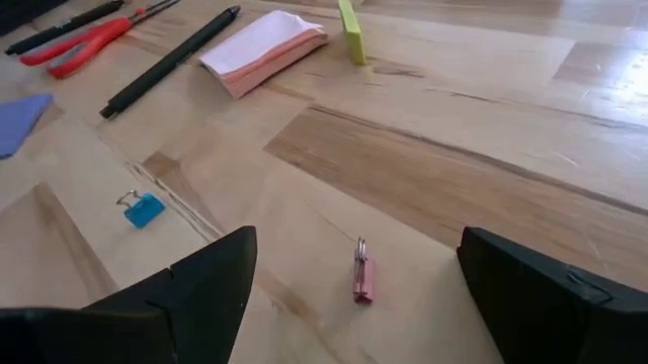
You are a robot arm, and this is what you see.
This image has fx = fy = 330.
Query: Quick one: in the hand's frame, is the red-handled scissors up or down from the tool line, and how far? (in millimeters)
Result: Roughly 67 mm up.
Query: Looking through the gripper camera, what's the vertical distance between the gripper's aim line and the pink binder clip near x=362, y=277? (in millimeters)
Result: You need 14 mm down.
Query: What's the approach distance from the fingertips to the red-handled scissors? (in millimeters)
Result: 250 mm more.
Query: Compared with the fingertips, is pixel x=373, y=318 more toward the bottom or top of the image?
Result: Pixel x=373, y=318 is closer to the bottom edge than the fingertips.
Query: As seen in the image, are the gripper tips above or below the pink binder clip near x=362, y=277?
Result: The gripper tips appear above the pink binder clip near x=362, y=277 in the image.
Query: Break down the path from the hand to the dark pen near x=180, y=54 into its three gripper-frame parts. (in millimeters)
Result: Travel 128 mm to the left, 60 mm up and 180 mm forward.
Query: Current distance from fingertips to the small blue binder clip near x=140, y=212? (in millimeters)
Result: Something like 112 mm.
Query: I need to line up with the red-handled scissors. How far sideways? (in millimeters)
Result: My estimate is 257 mm to the left.
